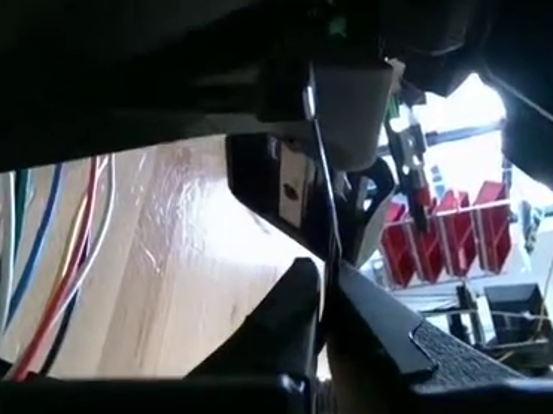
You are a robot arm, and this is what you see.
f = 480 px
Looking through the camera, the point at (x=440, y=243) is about 145.3 inches away.
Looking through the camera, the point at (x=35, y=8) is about 2.4 inches away.
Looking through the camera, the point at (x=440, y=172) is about 144.2 inches away.
